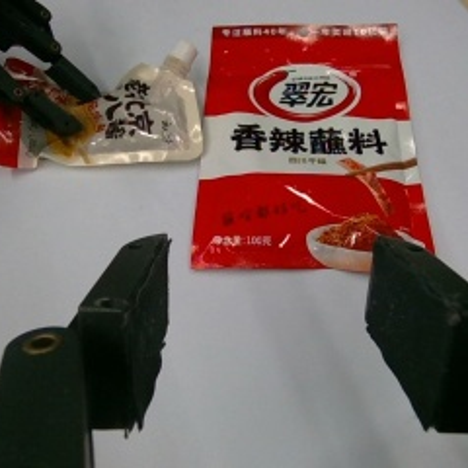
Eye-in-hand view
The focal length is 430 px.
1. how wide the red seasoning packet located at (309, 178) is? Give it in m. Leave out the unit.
0.152
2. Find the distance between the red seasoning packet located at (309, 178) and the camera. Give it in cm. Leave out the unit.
28.8
